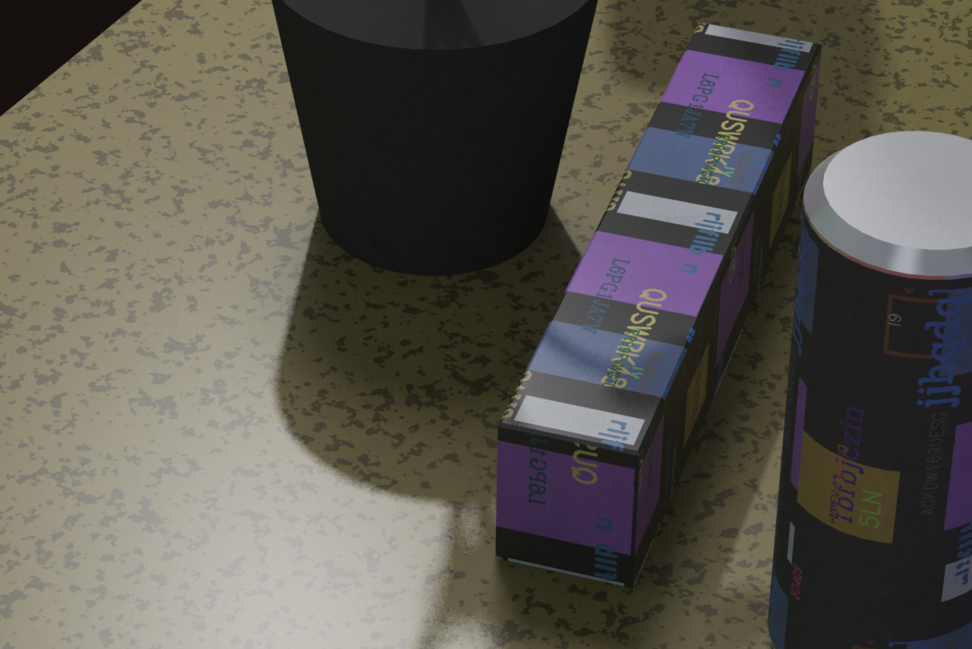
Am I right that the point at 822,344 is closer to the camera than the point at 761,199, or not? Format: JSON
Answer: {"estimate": true}
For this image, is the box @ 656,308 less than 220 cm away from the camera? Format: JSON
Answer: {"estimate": true}
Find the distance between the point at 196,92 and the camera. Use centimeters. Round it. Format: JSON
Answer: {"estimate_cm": 103}
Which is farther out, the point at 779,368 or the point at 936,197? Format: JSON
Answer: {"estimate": "point at 779,368"}
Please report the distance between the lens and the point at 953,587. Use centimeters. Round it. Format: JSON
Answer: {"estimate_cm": 80}
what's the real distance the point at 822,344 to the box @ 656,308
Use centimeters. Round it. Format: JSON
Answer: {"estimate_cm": 11}
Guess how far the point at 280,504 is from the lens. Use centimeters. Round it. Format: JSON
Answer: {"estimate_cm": 88}
